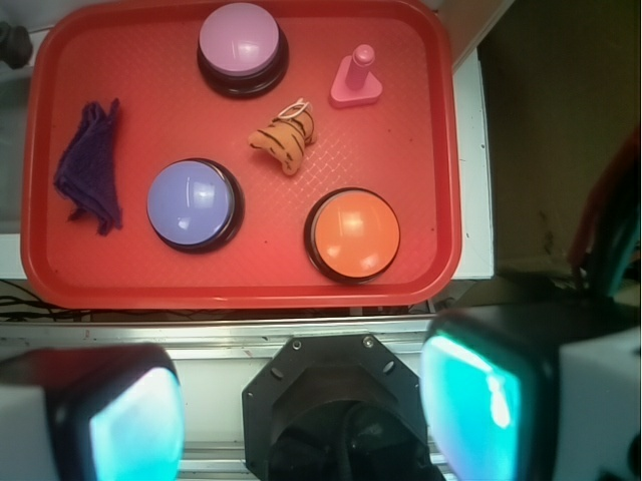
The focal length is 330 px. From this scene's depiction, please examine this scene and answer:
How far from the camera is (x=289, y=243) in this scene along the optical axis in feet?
0.99

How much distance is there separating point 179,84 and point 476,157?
29.6cm

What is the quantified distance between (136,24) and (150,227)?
0.21m

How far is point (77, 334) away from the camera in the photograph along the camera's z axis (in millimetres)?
292

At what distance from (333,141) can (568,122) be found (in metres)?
0.21

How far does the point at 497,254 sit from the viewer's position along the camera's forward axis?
1.009 ft

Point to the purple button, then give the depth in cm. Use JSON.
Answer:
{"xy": [195, 202], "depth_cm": 27.1}

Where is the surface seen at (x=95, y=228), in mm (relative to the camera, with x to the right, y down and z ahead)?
(-196, -15, 302)

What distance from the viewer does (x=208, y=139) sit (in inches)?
12.12

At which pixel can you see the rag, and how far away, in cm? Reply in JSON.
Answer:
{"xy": [90, 164], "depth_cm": 27.6}

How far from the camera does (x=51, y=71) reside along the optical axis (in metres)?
0.30

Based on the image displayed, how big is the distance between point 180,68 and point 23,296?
269mm

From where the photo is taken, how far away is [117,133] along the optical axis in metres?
0.31

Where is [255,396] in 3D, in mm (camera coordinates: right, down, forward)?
(-41, 124, 269)

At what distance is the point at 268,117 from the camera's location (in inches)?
12.19

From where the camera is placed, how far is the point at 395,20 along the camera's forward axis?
31.9 cm
